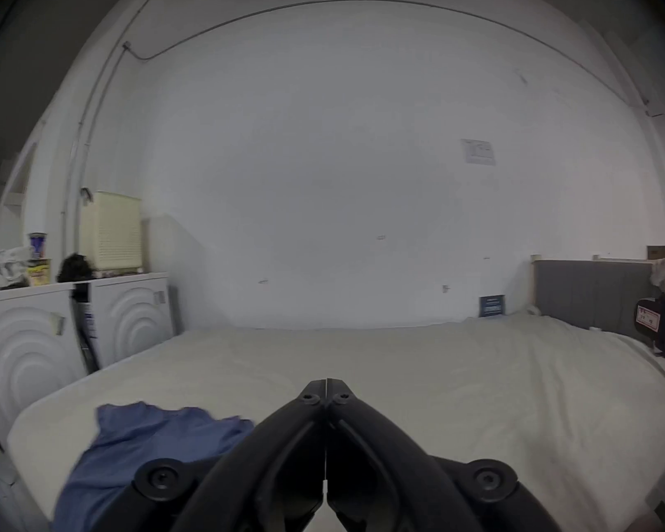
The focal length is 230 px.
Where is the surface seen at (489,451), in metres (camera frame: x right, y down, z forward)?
(0.287, 0.324, 0.268)

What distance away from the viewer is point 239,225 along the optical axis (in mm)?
1260

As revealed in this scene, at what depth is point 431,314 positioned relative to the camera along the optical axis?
1.175 meters

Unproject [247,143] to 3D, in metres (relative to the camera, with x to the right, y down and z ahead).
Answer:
(-0.508, -0.752, 1.248)

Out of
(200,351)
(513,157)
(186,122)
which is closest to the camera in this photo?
(200,351)

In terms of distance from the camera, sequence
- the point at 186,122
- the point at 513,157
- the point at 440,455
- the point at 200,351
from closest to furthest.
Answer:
the point at 440,455 < the point at 200,351 < the point at 513,157 < the point at 186,122

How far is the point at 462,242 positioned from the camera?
115.7cm

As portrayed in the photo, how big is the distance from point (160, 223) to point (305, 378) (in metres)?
1.448

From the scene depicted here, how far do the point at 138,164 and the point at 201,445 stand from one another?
6.645 ft

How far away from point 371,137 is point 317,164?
34.2cm

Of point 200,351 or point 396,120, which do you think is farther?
point 396,120

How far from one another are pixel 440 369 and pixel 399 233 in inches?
29.41

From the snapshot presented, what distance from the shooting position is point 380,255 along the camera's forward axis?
1.196m

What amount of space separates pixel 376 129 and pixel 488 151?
698 mm

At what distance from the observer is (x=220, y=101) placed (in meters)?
1.262

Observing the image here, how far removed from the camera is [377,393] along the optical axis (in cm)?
52.2

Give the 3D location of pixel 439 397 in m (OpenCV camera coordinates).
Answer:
(0.262, 0.313, 0.473)

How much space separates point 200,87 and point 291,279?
5.433 ft

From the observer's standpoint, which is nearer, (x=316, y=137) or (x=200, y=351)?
(x=200, y=351)

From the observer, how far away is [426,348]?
789 millimetres

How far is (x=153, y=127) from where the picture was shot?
131.2 centimetres

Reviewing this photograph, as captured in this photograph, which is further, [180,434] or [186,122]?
[186,122]

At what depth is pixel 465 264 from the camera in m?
1.158
